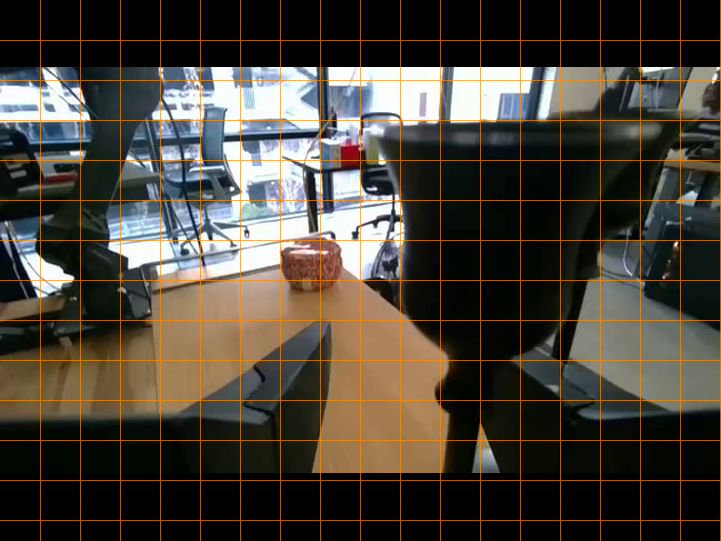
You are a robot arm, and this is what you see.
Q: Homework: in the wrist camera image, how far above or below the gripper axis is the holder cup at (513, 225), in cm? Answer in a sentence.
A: The TCP, moving up or down in the tool frame to center on the holder cup at (513, 225), needs to go 4.2 cm up.
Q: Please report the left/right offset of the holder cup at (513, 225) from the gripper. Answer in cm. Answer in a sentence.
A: The horizontal offset in the image from the tool tip to the holder cup at (513, 225) is 1.2 cm to the right.
